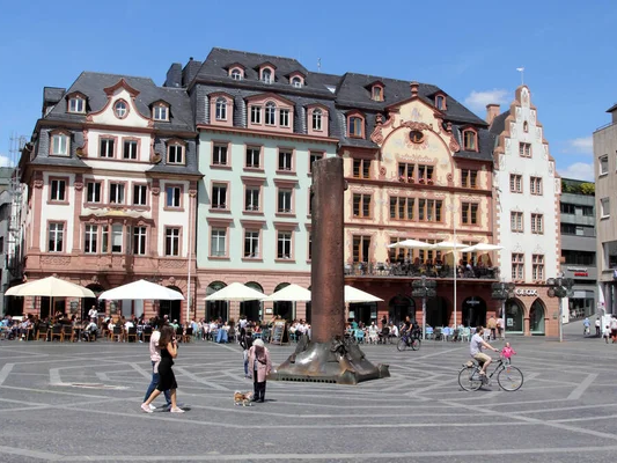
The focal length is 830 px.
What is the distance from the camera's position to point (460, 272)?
5889 centimetres

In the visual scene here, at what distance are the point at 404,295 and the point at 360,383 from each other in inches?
1485

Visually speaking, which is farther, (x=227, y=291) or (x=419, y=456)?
(x=227, y=291)

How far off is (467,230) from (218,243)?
19.1 m

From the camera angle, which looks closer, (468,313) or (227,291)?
(227,291)

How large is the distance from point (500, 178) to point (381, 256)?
38.6 ft

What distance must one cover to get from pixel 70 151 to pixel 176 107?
8225 mm

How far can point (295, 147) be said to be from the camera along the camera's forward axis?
2220 inches

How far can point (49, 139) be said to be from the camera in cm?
5060

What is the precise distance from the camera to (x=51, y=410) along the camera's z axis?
49.1 feet

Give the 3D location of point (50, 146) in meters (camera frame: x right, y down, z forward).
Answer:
(-15.87, -5.23, 50.48)

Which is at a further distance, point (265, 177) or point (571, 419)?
point (265, 177)

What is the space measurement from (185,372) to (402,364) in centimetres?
814

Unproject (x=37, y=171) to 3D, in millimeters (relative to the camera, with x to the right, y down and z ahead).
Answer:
(-16401, -3610, 49689)

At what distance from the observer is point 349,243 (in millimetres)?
57371

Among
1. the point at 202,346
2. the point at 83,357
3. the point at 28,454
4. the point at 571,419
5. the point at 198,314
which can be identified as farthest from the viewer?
the point at 198,314

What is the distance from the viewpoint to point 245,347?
24.3m

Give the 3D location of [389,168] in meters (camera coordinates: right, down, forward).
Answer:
(5.79, -4.51, 59.08)

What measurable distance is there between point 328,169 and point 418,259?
37004mm

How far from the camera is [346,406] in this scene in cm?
1638

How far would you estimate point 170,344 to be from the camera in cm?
1465

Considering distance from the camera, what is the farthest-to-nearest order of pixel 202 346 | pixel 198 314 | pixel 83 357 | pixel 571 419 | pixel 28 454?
1. pixel 198 314
2. pixel 202 346
3. pixel 83 357
4. pixel 571 419
5. pixel 28 454

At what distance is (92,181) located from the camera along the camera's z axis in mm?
50991
